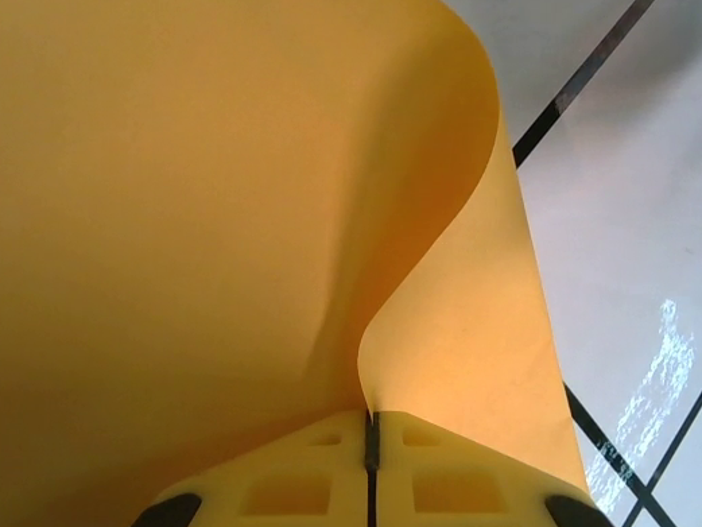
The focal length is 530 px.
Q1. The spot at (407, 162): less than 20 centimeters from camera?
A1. yes

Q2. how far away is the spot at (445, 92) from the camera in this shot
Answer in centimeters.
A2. Approximately 9.1 centimeters.

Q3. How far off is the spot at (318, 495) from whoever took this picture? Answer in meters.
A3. Somewhere near 0.073 meters.

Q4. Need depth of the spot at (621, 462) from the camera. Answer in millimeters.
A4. Roughly 135 millimeters from the viewpoint.

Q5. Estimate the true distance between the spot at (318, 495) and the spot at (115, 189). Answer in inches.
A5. Somewhere around 1.9 inches.

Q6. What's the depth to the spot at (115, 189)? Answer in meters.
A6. The camera is 0.071 meters from the spot at (115, 189).

